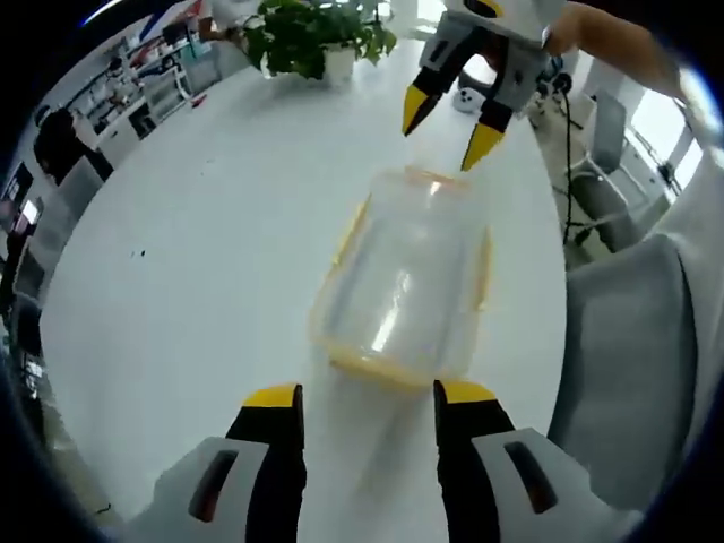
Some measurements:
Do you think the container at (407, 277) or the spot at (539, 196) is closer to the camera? the container at (407, 277)
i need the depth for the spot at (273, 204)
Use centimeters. 28.5 centimeters
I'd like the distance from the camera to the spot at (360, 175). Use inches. 12.2 inches
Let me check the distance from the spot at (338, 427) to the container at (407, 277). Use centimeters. 15.9 centimeters
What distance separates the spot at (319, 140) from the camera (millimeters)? 350 millimeters
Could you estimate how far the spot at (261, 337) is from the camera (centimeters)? 20.9 centimeters
